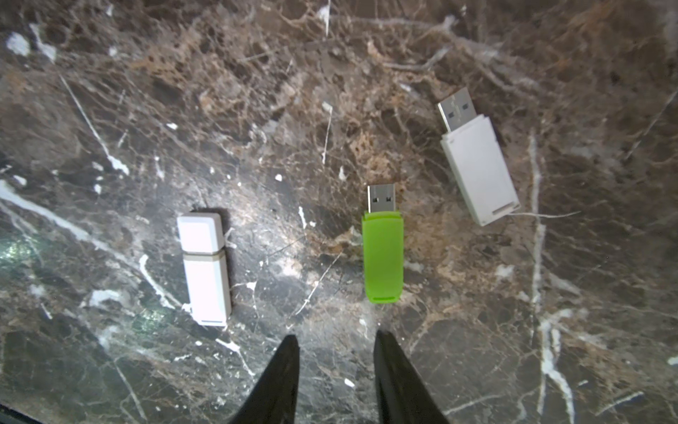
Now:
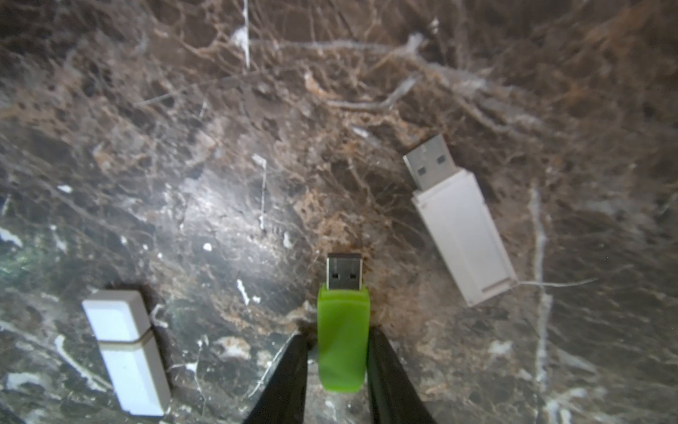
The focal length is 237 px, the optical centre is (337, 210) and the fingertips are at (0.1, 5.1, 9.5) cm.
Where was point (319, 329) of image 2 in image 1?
[364, 245]
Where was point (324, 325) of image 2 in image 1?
[367, 240]
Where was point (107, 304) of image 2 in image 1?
[198, 219]
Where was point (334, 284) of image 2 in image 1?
[374, 208]
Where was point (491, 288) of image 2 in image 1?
[500, 211]
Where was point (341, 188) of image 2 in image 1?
[387, 131]
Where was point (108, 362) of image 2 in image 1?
[188, 273]
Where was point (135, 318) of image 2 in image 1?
[217, 234]
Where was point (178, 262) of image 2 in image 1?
[253, 190]
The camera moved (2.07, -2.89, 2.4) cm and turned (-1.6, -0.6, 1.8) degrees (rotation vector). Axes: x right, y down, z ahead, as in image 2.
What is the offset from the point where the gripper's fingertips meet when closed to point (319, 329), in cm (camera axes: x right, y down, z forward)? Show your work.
In image 1: (364, 245)
Lens distortion: small
Corrected for the turn = (364, 245) rotated by (1.6, 0.6, -1.8) degrees = (367, 237)
Shift in y = 237 - 329 = -92 px
Pixels from centre = 237 - 210 = 27 px
Depth = (focal length * move down - pixels from centre * move ahead) / shift = (237 * (-2.89) - 27 * 2.4) / (-92) = (-684.93 - 64.8) / (-92) = -749.73 / (-92) = 8.1 cm
Right of the camera ~ -0.6 cm
Down from the camera ~ 3.8 cm
From the fingertips = (right, down, depth) - fingertips = (-0.6, 3.8, 8.1) - (0.1, 5.1, 9.5) = (-0.7, -1.3, -1.4) cm
Is that point where the fingertips would close? maybe
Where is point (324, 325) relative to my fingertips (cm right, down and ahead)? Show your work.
In image 1: (367, 240)
Lens distortion: small
Corrected for the turn = (367, 240) rotated by (1.6, 0.6, -1.8) degrees = (370, 232)
Shift in y = 232 - 325 = -93 px
Pixels from centre = 232 - 210 = 22 px
Depth = (focal length * move down - pixels from centre * move ahead) / shift = (237 * (-2.89) - 22 * 2.4) / (-93) = (-684.93 - 52.8) / (-93) = -737.73 / (-93) = 7.9 cm
Right of the camera ~ -0.4 cm
Down from the camera ~ 3.6 cm
From the fingertips = (right, down, depth) - fingertips = (-0.4, 3.6, 7.9) - (0.1, 5.1, 9.5) = (-0.5, -1.5, -1.6) cm
Is that point where the fingertips would close? no
